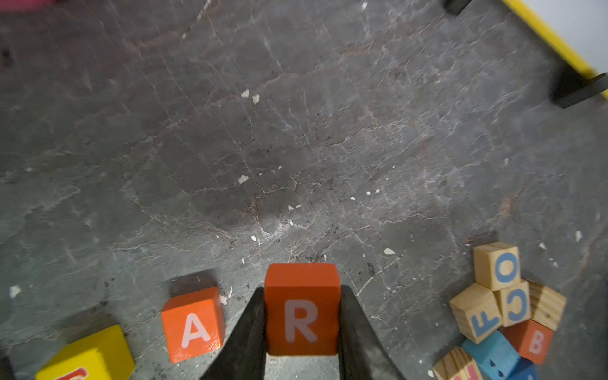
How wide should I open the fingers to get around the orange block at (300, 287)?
~28 mm

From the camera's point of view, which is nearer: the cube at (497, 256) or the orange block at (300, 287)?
The orange block

